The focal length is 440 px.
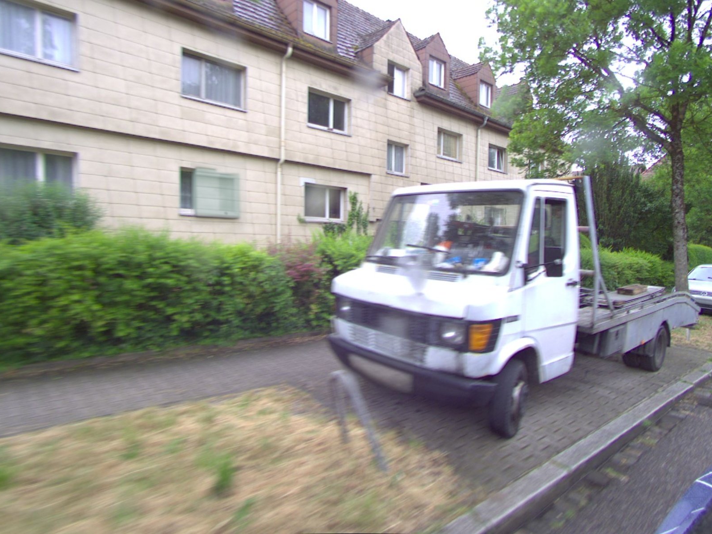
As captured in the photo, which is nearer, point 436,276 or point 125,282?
point 436,276

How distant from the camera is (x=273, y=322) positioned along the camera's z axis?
6.49 m

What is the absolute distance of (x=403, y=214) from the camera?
16.3ft

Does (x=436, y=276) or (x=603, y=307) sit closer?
(x=436, y=276)

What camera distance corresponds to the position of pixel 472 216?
5.10 m

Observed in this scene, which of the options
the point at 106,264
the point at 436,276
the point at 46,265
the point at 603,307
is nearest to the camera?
the point at 436,276

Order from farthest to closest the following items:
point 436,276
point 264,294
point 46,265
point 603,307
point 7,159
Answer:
point 7,159, point 264,294, point 603,307, point 46,265, point 436,276

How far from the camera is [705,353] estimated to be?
23.0ft

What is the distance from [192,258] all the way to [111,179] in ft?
18.0

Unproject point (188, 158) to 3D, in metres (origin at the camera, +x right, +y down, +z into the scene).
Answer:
(-3.99, -2.48, 10.48)

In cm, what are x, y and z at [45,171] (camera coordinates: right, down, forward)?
(-635, -189, 900)

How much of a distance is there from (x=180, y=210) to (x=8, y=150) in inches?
133

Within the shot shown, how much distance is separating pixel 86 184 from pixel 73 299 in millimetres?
5536

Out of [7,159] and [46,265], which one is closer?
[46,265]

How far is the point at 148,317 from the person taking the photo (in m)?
5.28

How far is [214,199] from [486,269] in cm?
940

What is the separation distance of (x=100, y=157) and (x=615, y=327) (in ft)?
31.9

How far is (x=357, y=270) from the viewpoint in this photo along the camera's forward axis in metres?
4.40

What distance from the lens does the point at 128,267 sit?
5.01 m

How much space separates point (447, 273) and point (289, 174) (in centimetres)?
936

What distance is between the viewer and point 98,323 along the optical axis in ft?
15.7

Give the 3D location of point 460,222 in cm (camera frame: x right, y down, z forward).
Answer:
(120, -49, 506)

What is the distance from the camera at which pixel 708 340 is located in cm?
813
